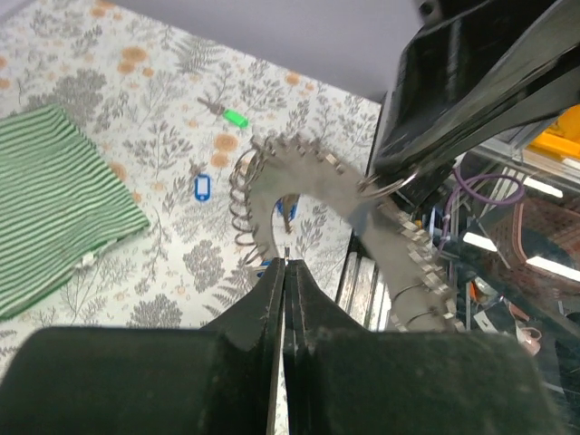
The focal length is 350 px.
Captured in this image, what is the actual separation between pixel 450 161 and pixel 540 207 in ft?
1.239

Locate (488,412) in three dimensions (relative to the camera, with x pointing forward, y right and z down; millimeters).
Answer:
(29, 16, 16)

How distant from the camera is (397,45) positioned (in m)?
0.680

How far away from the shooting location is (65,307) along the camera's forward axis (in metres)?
0.412

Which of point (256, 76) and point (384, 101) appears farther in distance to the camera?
point (384, 101)

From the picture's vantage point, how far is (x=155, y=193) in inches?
20.24

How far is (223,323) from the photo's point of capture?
80mm

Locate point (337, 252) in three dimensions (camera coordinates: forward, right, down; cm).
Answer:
(52.9, 6.8, 4.5)

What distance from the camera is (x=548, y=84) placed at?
12.5cm

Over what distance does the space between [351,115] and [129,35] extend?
0.458 metres

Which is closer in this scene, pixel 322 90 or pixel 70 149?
pixel 70 149

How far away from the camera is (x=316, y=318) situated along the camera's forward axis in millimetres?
83

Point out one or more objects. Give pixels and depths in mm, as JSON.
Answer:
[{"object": "green tag", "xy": [234, 117], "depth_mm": 621}, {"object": "blue key", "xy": [201, 188], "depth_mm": 534}]

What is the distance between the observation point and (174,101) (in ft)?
2.008

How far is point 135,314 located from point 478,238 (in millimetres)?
549

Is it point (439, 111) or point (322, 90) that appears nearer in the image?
point (439, 111)

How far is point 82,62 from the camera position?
0.616 meters

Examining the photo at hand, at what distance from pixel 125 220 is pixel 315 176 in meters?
0.384
